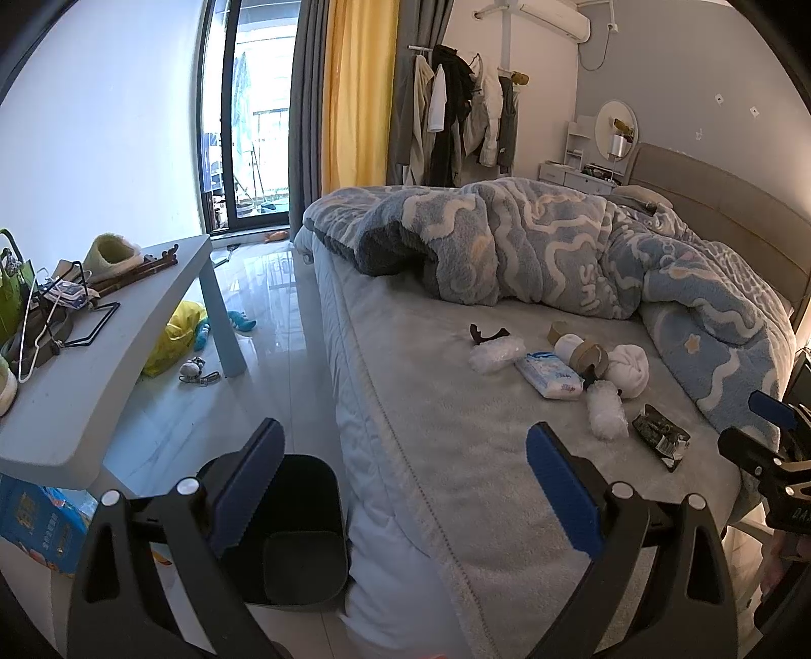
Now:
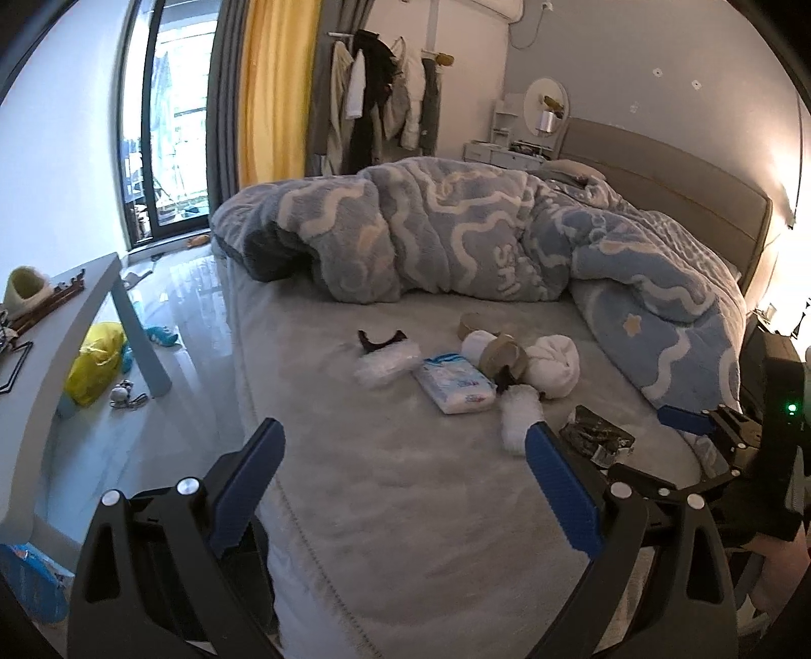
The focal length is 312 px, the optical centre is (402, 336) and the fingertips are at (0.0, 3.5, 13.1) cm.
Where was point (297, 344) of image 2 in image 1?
[414, 332]
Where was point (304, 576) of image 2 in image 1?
[418, 527]
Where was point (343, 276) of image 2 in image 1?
[454, 277]
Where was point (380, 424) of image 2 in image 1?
[492, 402]
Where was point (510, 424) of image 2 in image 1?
[596, 411]
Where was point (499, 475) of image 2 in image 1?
[585, 451]
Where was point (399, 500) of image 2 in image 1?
[509, 462]
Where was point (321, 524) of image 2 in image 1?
[440, 480]
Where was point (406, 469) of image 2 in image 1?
[514, 438]
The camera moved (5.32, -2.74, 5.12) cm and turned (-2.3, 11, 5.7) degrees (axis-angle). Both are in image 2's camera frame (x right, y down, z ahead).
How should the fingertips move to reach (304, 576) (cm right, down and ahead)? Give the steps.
Same point in image 1: (418, 527)
Lens distortion: too large to triangulate
Depth by eye ≈ 15.9 cm
Right of the camera ≈ -6.7 cm
Down from the camera ≈ 16.5 cm
From the fingertips = (right, down, depth) - fingertips = (-6.7, 16.5, 15.9) - (0.0, 3.5, 13.1) = (-6.7, 13.0, 2.8) cm
Between the fingers? no
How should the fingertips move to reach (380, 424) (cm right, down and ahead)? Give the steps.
Same point in image 1: (492, 402)
Lens distortion: too large to triangulate
Depth by eye ≈ 25.0 cm
Right of the camera ≈ -1.8 cm
Down from the camera ≈ 7.3 cm
From the fingertips = (right, down, depth) - fingertips = (-1.8, 7.3, 25.0) - (0.0, 3.5, 13.1) = (-1.8, 3.8, 11.9) cm
Between the fingers? no
